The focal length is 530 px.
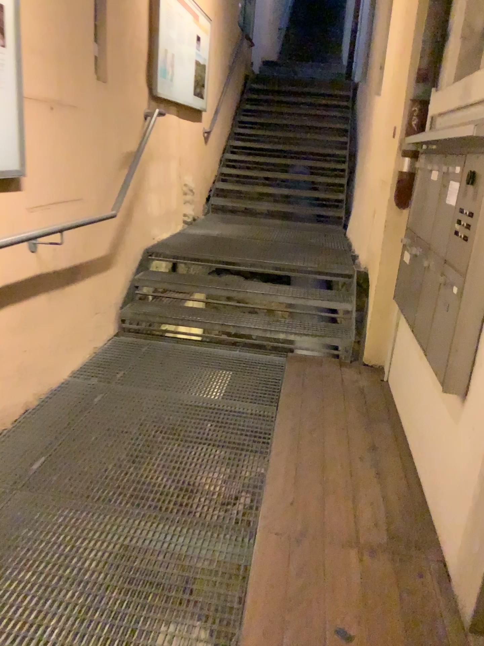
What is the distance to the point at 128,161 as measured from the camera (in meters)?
3.63

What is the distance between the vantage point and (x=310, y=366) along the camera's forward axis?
3.46 meters

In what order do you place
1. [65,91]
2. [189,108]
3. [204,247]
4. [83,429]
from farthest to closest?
[189,108] > [204,247] > [65,91] > [83,429]

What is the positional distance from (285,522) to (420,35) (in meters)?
2.60

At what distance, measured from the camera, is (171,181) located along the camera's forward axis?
4.90 m

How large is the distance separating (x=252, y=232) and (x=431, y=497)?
317 centimetres

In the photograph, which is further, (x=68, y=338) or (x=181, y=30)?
(x=181, y=30)

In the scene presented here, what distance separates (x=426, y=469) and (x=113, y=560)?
129 cm

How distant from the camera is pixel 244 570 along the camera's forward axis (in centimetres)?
176

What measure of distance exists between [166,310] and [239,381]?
3.26ft

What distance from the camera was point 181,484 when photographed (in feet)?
7.17

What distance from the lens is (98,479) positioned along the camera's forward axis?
2.16 metres

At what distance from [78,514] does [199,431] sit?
0.77 meters

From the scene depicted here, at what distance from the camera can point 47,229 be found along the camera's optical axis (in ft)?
8.43

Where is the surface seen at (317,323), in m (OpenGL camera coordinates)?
(0.53, -0.05, -3.73)

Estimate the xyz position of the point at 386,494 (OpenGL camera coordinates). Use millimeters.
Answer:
(597, -736, -2201)

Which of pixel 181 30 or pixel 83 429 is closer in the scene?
pixel 83 429

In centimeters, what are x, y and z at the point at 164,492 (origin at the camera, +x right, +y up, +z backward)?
(-31, -70, -213)

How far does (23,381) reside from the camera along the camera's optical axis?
2.55m

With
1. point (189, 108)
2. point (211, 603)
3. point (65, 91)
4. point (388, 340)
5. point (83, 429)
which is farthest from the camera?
point (189, 108)

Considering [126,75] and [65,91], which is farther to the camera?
[126,75]

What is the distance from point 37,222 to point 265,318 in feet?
5.61

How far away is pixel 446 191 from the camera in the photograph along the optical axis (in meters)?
2.03
